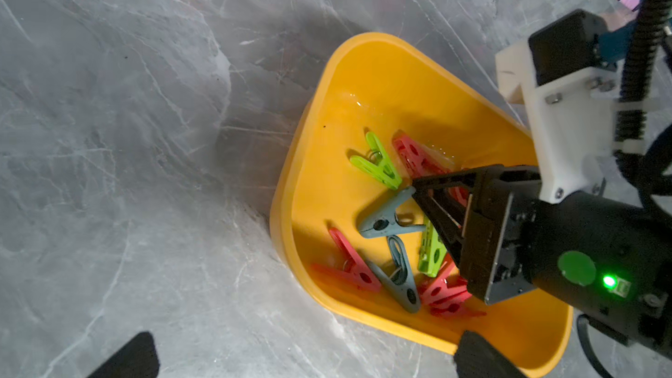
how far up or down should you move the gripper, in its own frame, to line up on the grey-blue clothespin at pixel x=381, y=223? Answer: down: 5.5 cm
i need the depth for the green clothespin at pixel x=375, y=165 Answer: approximately 24.6 cm
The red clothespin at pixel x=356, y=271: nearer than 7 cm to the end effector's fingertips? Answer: no
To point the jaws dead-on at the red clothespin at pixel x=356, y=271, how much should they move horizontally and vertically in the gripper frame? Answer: right: 3.2 cm; down: 7.6 cm
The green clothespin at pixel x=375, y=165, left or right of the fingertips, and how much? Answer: right: 4.9 cm
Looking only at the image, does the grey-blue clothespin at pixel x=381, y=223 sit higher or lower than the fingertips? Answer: higher
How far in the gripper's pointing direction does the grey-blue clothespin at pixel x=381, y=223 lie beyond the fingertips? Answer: approximately 13.7 cm
